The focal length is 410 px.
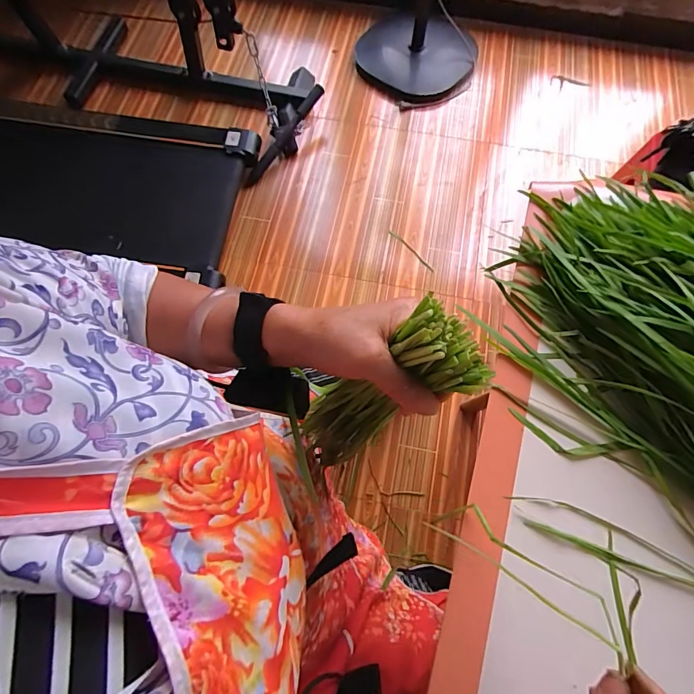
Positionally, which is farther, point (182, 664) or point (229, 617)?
point (229, 617)

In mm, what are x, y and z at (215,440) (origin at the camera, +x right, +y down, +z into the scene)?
(-80, 57, 252)

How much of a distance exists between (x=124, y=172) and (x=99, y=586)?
1432mm

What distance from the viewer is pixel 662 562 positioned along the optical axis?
331 millimetres

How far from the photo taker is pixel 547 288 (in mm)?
403

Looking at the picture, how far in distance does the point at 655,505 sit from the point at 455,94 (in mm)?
1542

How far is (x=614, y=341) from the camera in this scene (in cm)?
36.8

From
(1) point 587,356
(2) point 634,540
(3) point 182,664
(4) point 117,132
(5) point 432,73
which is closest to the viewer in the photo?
(3) point 182,664

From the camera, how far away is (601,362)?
37.4 cm

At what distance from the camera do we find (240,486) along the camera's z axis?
257 millimetres

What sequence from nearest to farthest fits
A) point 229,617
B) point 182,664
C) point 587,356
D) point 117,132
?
1. point 182,664
2. point 229,617
3. point 587,356
4. point 117,132

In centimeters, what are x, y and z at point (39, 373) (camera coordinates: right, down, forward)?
(-14.8, 1.3, 19.8)

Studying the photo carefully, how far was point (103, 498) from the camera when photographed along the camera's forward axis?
19.6 cm

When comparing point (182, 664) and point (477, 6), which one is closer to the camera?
point (182, 664)

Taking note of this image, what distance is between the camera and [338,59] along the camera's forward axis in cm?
153.7

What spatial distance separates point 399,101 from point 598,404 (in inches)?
56.11

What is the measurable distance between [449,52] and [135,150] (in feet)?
3.818

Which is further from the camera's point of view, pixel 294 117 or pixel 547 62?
pixel 547 62

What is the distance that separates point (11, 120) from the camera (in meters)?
1.272

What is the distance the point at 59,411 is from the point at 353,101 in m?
1.579

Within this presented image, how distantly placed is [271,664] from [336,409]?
0.183 metres

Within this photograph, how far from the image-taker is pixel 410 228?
1289 mm

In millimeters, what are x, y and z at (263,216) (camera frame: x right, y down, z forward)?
(-261, -408, 1286)
